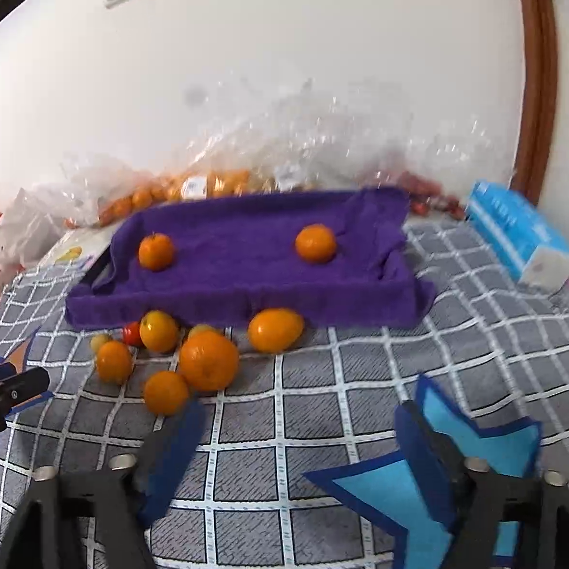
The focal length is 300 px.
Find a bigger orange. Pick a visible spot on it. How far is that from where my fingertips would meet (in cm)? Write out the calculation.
Where the fingertips would meet: at (302, 406), depth: about 12.9 cm
Bigger orange: at (210, 358), depth: about 18.5 cm
Forward = object depth - fingertip depth = 18.5 - 12.9 = 5.6 cm
Right of the fingertips: about -5.9 cm
Down from the fingertips: about -1.4 cm
Straight-line distance = sqrt(forward^2 + right^2 + down^2) = sqrt(5.6^2 + (-5.9)^2 + (-1.4)^2) = 8.3 cm
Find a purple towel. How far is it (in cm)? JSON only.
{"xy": [236, 265], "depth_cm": 30.3}
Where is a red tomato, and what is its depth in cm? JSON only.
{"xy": [132, 337], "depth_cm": 22.2}
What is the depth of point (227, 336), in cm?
23.8
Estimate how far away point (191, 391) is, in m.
0.199
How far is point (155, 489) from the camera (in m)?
0.062
